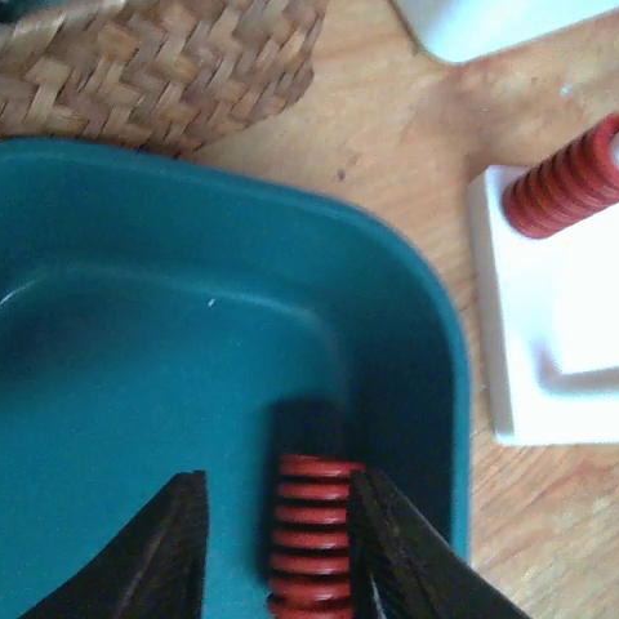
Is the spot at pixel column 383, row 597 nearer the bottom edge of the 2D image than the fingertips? Yes
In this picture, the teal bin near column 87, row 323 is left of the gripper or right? Left
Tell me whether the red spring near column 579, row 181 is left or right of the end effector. Right
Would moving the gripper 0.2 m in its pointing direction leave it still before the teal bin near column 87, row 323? No
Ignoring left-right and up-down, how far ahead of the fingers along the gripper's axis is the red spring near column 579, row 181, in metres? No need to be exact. 0.11 m
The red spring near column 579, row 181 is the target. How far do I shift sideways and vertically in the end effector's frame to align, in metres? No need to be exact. 0.11 m right, 0.04 m up
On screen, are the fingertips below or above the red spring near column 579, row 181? Below
